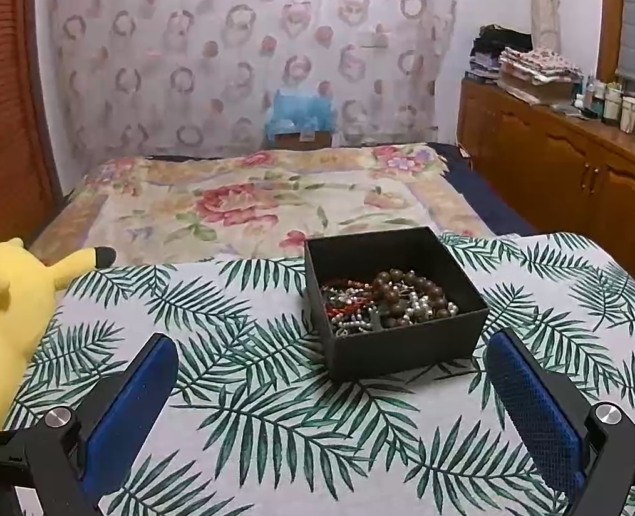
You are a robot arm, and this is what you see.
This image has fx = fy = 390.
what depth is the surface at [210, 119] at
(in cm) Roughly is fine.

199 centimeters

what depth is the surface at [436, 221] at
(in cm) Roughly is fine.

107 centimeters

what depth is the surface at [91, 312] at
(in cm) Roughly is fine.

35 centimeters

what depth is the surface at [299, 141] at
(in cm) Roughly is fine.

191 centimeters

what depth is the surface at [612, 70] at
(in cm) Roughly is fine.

134 centimeters

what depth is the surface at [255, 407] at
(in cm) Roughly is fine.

28 centimeters

